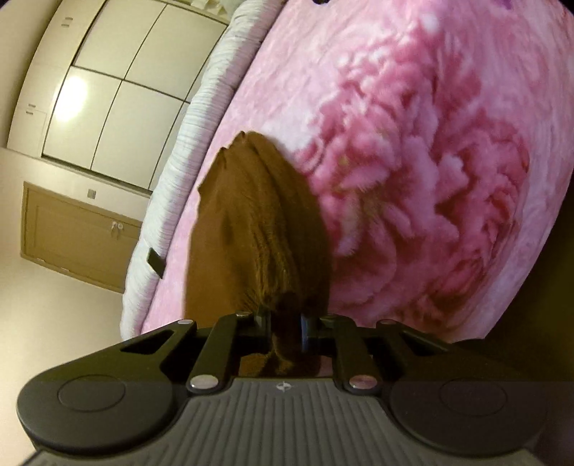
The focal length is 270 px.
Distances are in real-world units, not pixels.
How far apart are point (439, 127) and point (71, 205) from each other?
278.7 centimetres

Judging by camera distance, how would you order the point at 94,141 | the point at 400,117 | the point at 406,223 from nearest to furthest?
the point at 400,117 → the point at 406,223 → the point at 94,141

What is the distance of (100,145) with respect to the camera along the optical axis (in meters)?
1.800

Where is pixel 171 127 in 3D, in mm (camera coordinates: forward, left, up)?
(1970, 992, 993)

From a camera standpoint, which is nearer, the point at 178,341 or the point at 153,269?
the point at 178,341

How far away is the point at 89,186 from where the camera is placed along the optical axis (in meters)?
1.897

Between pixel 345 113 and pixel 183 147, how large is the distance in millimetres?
949

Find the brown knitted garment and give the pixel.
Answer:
(258, 229)

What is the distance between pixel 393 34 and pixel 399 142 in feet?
0.321

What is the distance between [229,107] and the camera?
0.853m

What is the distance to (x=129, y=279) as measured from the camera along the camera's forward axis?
4.030ft

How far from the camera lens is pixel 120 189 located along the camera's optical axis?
79.92 inches

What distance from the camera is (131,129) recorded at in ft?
6.066

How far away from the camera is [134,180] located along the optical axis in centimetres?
205.4

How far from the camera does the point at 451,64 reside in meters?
0.132

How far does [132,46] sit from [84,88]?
0.547 m

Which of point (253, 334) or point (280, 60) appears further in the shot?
point (280, 60)

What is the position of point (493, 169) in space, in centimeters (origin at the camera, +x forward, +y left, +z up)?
(17.2, -17.5, 6.4)
